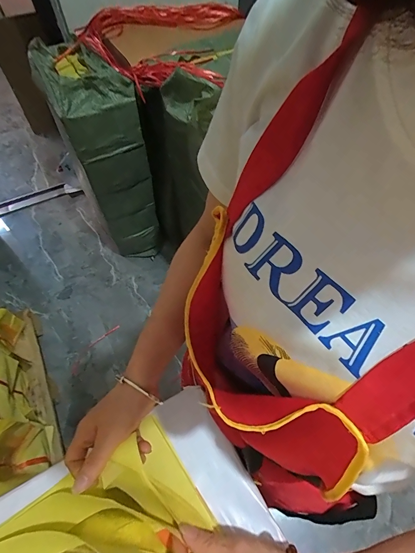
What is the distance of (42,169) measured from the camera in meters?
2.061

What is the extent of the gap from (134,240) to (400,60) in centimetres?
153.8

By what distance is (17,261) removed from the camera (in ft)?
5.371

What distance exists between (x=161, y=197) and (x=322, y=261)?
4.333 ft

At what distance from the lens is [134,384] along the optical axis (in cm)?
31.4

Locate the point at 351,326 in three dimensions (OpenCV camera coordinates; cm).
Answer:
(7.5, 2.6, 15.8)

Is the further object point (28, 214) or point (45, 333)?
point (28, 214)

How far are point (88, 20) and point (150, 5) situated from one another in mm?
301

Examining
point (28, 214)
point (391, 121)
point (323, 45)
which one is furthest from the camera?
point (28, 214)

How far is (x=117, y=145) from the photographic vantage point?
1.096 m

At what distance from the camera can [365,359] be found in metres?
0.150

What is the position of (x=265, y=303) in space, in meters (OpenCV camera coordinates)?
(0.034, 0.016, 0.180)

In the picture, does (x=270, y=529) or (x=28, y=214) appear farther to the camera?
(x=28, y=214)

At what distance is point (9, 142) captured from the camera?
233.6 cm

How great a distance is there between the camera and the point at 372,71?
139 millimetres

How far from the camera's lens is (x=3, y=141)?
7.547ft

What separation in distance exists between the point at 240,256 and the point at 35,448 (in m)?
1.087

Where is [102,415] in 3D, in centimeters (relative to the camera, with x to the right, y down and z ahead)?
(-10.5, 14.0, 30.3)

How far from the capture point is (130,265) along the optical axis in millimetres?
1669

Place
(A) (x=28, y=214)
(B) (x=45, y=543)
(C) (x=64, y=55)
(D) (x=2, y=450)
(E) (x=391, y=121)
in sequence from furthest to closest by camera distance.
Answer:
(A) (x=28, y=214) → (C) (x=64, y=55) → (D) (x=2, y=450) → (B) (x=45, y=543) → (E) (x=391, y=121)

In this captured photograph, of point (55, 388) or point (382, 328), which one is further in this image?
point (55, 388)

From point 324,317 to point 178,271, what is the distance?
223mm

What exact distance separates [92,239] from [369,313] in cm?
181.7
